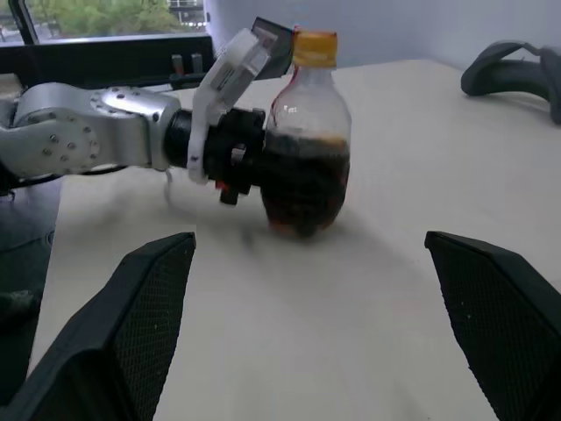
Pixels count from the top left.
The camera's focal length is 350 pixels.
Tell me how far into the scene the surface at (365,267) sits, measured from the camera. Tell me briefly. About 10.9in from the camera.
Tell me how far into the scene the drink at (302,189) sits, measured from the camera. Tell me briefly. About 10.5in from the camera.
Tell me how far into the scene the surface at (170,351) sits, measured from the camera. Tell me briefly. About 3.2in from the camera.
Tell me how far into the scene the surface at (44,127) sits, measured from the camera. Tell me briefly. About 9.9in from the camera.
Tell me how far into the scene the bottle at (305,157) sits, measured from the camera. Tell me briefly. About 10.2in from the camera.
Tell me how far into the scene the surface at (551,308) sits, measured from the camera. Tell me briefly. About 2.4in from the camera.
How far is the drink at (302,189) from the bottle at (305,157)? Answer in a sentence. They're about 1.0in apart.
